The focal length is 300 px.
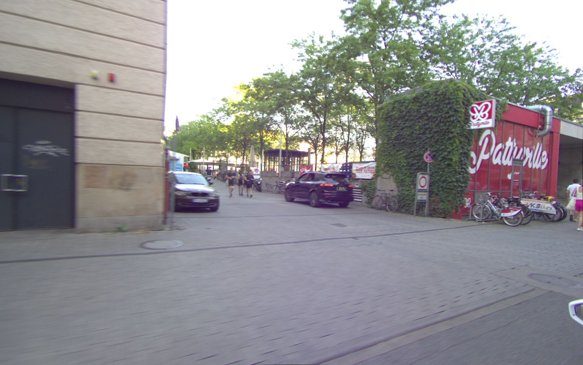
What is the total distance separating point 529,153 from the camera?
1558 centimetres

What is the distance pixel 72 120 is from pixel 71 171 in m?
1.11

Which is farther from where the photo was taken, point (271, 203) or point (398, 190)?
point (271, 203)

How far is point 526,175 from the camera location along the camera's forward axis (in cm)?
1553

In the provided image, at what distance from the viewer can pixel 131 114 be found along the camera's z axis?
269 inches

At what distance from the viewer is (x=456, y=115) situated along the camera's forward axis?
11.7 m

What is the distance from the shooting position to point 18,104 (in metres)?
6.37

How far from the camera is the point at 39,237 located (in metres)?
5.92

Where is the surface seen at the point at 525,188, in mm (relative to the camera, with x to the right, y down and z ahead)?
(12074, 188, 15562)

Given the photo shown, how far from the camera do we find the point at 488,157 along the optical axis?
533 inches

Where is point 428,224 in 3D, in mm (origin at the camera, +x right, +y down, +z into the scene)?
(4652, 1305, 10334)

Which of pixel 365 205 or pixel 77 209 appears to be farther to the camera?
pixel 365 205

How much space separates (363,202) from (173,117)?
1128 centimetres

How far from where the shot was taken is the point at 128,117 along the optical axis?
682 cm

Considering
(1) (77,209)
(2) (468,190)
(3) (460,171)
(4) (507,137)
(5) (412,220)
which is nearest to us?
(1) (77,209)

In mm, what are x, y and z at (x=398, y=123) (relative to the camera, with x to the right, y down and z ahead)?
(4844, -2697, 13844)

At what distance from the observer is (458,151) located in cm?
1186

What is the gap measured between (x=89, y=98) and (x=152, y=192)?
2.33 m

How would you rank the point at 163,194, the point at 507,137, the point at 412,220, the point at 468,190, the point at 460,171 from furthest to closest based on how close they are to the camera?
the point at 507,137
the point at 468,190
the point at 460,171
the point at 412,220
the point at 163,194

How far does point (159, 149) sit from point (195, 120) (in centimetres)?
5884

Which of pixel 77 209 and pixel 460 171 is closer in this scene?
pixel 77 209

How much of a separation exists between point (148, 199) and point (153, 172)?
0.64 m

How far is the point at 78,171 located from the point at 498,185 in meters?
16.2
